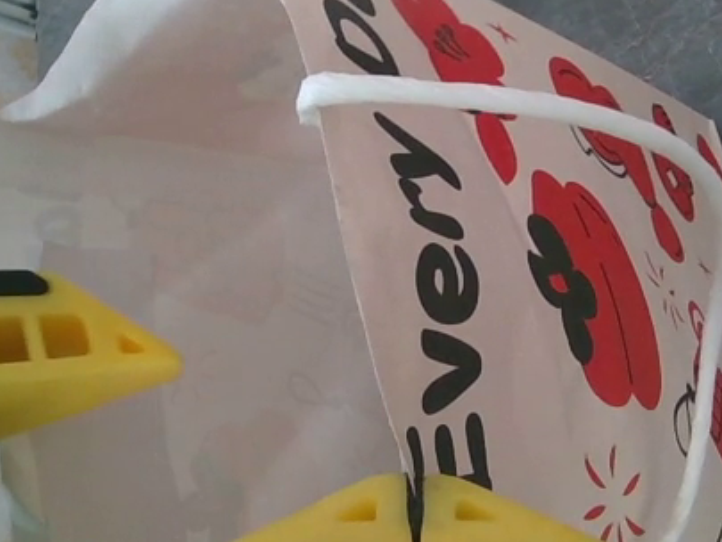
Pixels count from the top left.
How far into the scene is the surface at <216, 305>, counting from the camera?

Roughly 234 millimetres

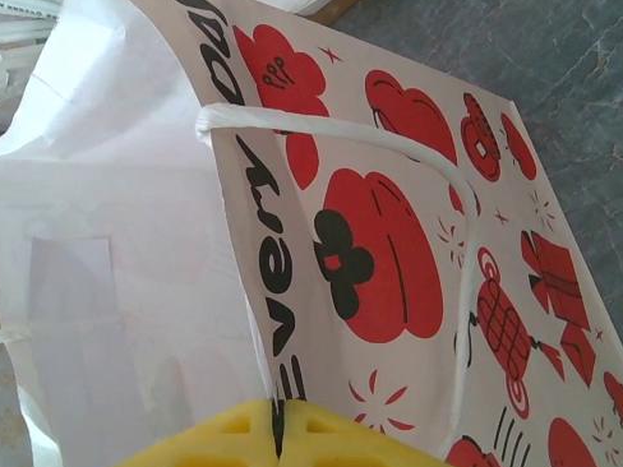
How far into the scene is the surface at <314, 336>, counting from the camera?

Roughly 109 millimetres

